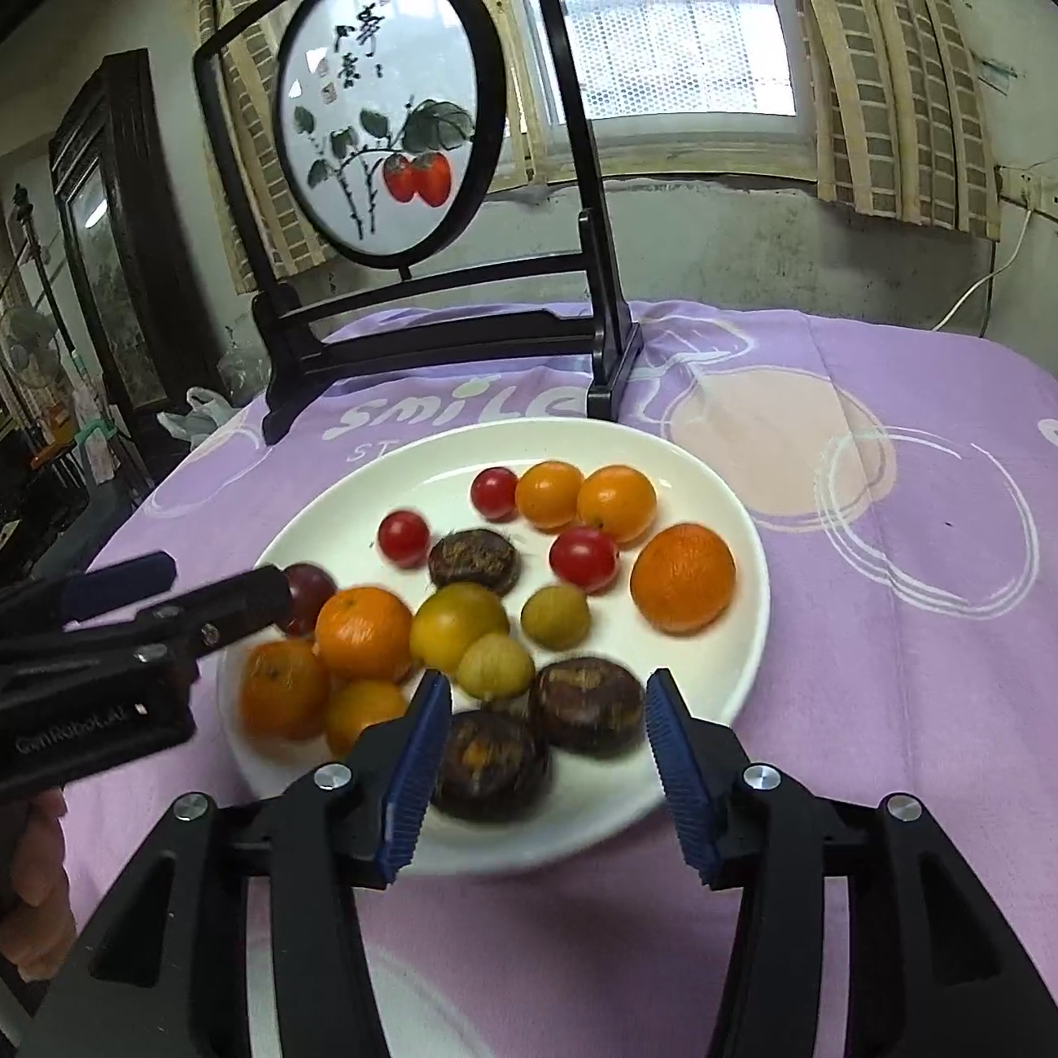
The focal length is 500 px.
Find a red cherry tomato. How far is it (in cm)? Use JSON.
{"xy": [585, 556], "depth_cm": 21.7}
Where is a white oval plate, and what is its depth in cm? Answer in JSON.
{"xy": [594, 798], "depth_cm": 15.3}
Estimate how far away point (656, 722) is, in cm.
10.7
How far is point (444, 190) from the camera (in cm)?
28.1
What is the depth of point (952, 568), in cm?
18.9
